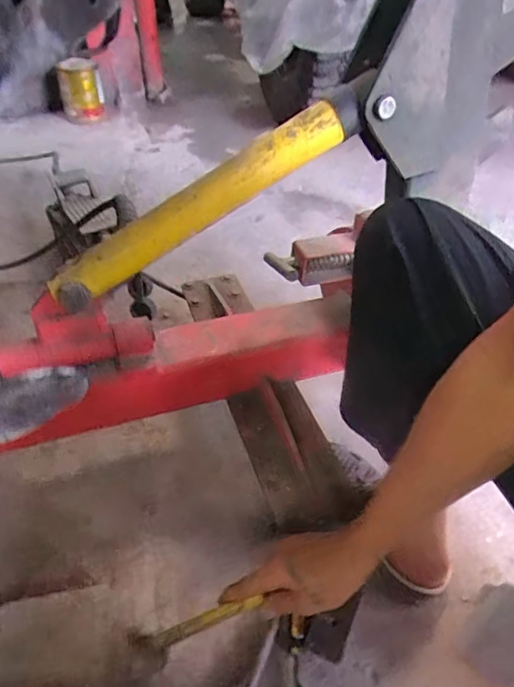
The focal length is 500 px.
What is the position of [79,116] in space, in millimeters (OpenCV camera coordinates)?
(-684, -873, 1913)

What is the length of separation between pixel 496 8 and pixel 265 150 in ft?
1.021

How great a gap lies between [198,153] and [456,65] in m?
1.386

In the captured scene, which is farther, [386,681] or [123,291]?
[123,291]

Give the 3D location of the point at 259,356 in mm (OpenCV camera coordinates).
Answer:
(3, 19, 739)

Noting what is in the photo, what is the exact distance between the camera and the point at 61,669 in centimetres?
56.5

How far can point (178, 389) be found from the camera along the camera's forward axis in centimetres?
72.6

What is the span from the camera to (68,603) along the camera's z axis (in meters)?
0.618

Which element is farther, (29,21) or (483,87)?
(483,87)

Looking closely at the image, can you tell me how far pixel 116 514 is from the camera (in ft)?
2.441

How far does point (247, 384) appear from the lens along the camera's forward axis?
0.762 m

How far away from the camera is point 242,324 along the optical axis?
780 mm

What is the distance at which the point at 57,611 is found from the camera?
0.610 m

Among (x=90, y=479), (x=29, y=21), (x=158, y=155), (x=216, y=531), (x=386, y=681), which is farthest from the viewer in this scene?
(x=158, y=155)

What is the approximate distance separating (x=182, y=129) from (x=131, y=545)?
62.80 inches

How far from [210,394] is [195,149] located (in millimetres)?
1359

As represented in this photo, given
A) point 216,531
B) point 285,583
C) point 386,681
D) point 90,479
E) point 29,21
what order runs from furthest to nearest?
point 90,479, point 216,531, point 386,681, point 285,583, point 29,21

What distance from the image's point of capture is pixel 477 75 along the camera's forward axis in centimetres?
62.1

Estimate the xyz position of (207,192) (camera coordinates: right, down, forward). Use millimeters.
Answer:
(-60, -182, 599)

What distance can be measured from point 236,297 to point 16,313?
1.782 ft

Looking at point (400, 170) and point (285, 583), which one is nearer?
point (285, 583)

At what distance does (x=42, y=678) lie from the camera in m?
0.558

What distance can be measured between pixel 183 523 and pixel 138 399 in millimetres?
198
